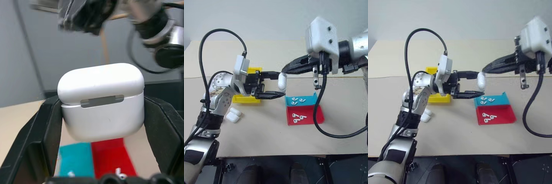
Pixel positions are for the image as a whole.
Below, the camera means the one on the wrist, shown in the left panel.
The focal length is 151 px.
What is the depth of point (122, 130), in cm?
9.0
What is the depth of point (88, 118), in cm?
8.7
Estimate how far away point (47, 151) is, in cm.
6.3
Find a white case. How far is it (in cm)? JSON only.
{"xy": [101, 101], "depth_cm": 8.4}
